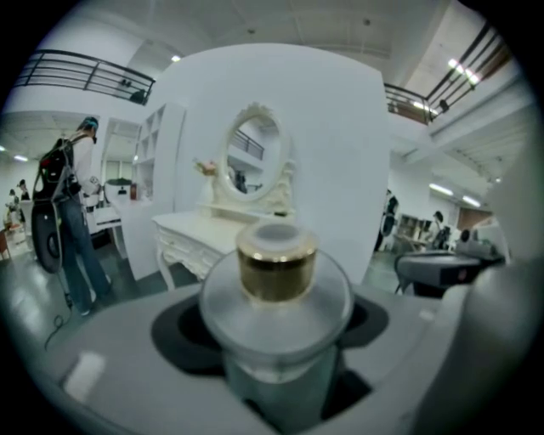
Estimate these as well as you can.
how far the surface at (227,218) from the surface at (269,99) It comes to 0.930 meters.
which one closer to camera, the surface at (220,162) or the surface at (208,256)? The surface at (208,256) is the nearer one.
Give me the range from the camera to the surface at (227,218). The surface at (227,218) sits about 0.873 meters away.
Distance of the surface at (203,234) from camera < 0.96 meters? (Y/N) Y
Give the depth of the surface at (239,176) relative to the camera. That's 0.899 meters.
